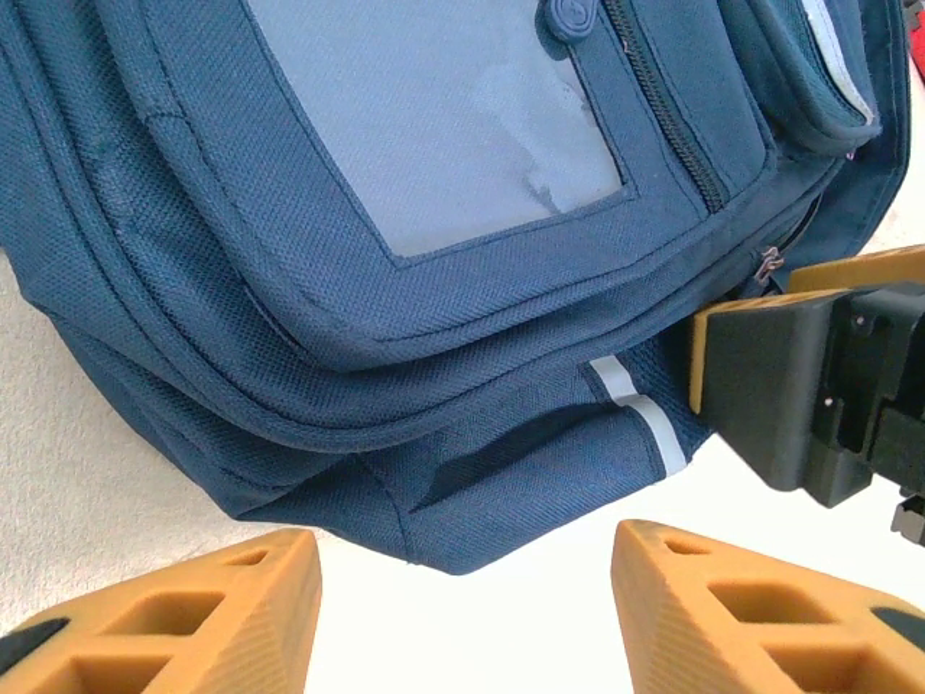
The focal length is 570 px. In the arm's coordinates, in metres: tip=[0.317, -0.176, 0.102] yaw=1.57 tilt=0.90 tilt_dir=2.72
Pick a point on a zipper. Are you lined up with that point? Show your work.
Zipper: pixel (672, 122)
Where the gripper would land, going straight down: (354, 547)
Offset right in the picture ≈ 0.066 m
Offset up in the picture ≈ 0.113 m
Picture right, in the arm's axes = (cos(yaw), sin(yaw)) = (cos(1.57), sin(1.57)) = (0.001, 1.000)
Picture up, in the arm's axes = (-sin(yaw), cos(yaw)) = (-1.000, 0.001)
Move = offset right × picture right + offset up × picture up = 0.066 × (0.001, 1.000) + 0.113 × (-1.000, 0.001) = (-0.113, 0.066) m
Target = tip + move = (0.317, -0.176) + (-0.113, 0.066) = (0.204, -0.110) m
Distance to move = √((-0.113)² + 0.066²) = 0.131 m
Lined up (within 0.02 m)? 0.131 ≥ 0.02, so no
